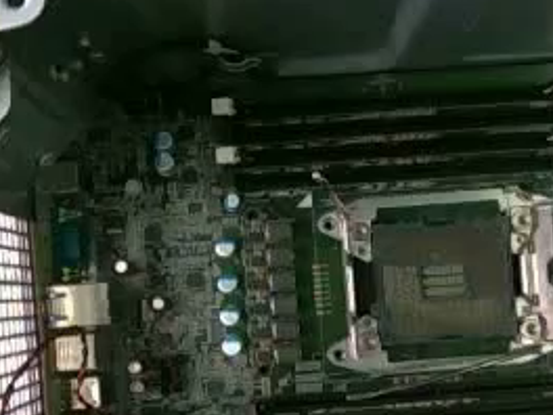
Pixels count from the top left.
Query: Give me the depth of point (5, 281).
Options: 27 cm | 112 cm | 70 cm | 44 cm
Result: 27 cm
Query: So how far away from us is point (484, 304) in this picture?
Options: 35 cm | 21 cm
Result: 35 cm
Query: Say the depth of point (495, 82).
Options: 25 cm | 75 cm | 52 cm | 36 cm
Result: 36 cm
